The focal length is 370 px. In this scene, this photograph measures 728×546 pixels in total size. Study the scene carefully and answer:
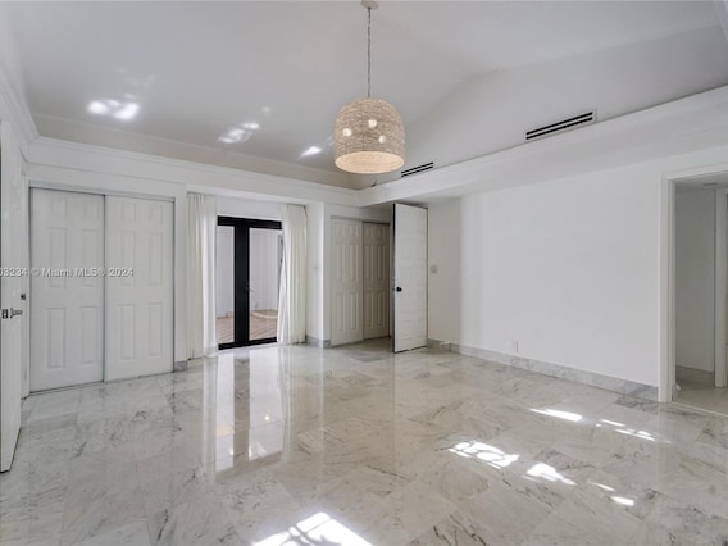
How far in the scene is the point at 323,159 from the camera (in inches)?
232

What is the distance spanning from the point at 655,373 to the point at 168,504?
4.40 metres

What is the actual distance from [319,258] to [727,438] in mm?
5268

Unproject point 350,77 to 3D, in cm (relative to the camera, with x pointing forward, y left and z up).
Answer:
(440, 15, 235)

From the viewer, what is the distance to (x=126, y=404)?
3737mm

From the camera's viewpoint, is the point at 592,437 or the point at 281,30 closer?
the point at 592,437

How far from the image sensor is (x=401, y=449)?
2.74m

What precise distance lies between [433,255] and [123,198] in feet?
14.5

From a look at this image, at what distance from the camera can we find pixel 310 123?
5017 millimetres

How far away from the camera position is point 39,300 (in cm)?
411

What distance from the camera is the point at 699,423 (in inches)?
121

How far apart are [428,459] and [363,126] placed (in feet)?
8.54

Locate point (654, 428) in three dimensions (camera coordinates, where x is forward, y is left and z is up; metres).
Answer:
(2.99, -2.46, -1.32)

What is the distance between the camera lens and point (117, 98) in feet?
13.1

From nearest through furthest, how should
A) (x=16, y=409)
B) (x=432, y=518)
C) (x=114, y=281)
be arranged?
(x=432, y=518) → (x=16, y=409) → (x=114, y=281)

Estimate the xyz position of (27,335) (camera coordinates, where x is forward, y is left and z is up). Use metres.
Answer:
(3.99, 3.51, -0.65)

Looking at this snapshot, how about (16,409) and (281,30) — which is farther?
(281,30)

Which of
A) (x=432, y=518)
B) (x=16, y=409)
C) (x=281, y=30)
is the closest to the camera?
(x=432, y=518)

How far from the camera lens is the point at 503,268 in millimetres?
5078

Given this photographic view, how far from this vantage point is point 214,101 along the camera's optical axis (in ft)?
14.1

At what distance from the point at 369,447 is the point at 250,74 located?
13.0 feet

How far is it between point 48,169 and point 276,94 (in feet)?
8.43
